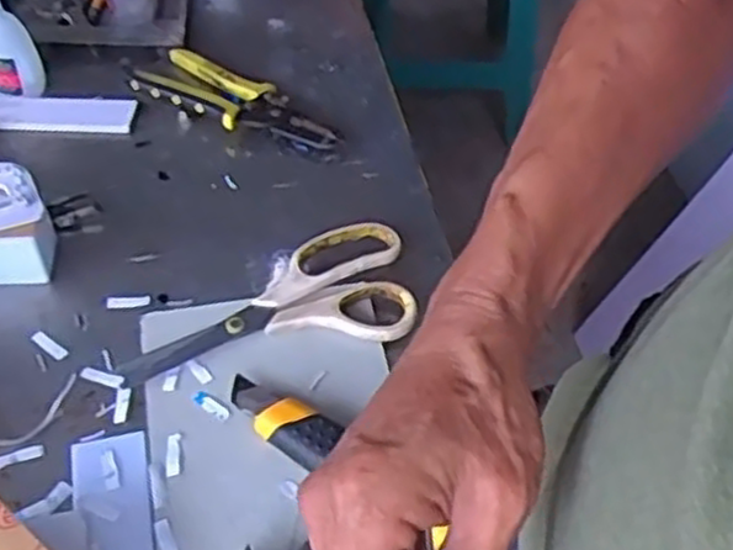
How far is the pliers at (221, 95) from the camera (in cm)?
66.1
